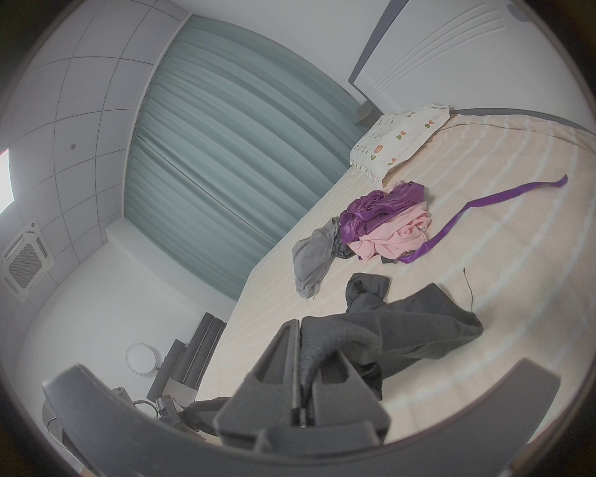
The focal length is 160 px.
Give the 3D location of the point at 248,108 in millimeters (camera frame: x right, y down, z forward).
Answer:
(-459, -1218, 1214)

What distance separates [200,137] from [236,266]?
175.4 centimetres

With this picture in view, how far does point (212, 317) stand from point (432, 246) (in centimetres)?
301.5

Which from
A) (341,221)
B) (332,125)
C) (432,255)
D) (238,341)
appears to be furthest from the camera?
(332,125)

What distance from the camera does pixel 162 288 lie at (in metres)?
2.20

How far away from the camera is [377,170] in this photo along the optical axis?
0.58 meters

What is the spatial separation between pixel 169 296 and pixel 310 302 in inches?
118.70

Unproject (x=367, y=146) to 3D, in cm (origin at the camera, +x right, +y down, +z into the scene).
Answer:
(37.7, -49.9, 75.4)

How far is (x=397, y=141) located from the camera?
1.692 ft

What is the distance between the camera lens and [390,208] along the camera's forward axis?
0.35 meters

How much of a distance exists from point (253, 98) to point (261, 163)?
640mm

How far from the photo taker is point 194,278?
8.301ft

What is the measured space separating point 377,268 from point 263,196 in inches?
59.56

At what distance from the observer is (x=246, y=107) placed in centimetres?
120.7

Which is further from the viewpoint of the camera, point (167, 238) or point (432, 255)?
point (167, 238)

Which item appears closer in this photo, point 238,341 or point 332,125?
point 238,341

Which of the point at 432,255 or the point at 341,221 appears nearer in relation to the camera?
the point at 432,255

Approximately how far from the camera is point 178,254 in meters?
2.35

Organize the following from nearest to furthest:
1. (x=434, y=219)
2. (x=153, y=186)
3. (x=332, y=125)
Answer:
1. (x=434, y=219)
2. (x=332, y=125)
3. (x=153, y=186)

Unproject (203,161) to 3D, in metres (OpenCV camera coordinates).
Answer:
(-1.041, -0.855, 1.513)

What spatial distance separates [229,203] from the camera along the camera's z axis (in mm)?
1755

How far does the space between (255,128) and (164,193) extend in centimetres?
155.5

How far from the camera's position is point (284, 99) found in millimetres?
1158
